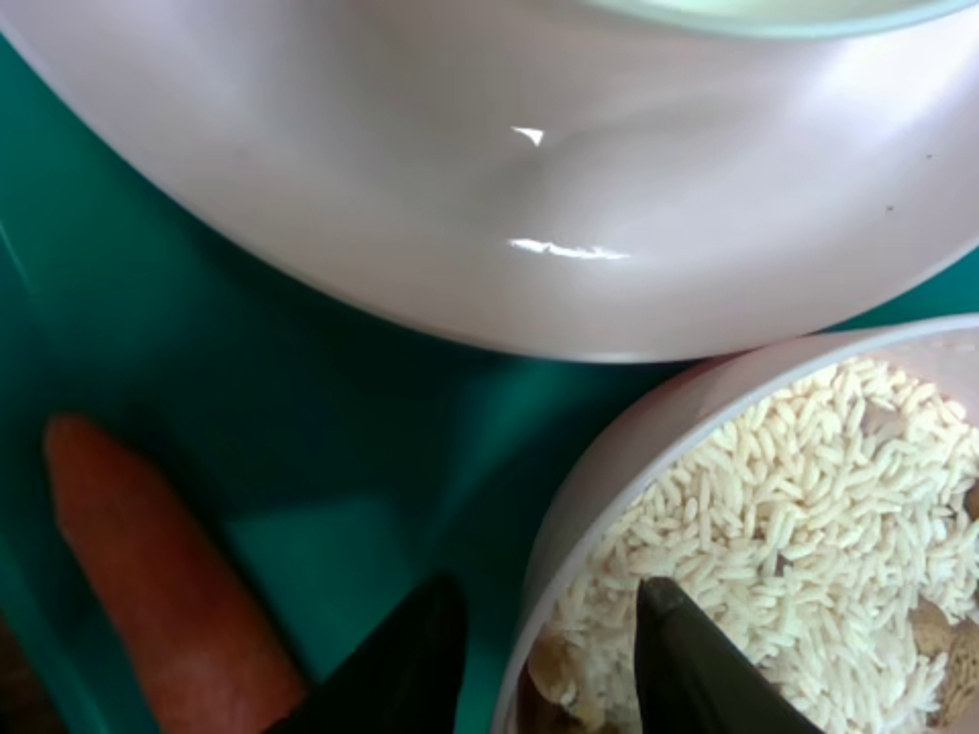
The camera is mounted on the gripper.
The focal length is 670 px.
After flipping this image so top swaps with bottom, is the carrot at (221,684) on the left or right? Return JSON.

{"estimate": "left"}

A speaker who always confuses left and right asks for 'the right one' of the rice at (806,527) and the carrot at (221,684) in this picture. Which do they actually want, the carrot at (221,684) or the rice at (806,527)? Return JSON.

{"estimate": "the carrot"}

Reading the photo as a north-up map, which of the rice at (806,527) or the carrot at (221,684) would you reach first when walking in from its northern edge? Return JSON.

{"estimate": "the rice"}

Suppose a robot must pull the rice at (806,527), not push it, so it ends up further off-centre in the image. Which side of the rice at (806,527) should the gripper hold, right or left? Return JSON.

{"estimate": "right"}

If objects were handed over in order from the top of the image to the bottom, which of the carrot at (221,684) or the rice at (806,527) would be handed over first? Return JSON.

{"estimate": "the rice"}

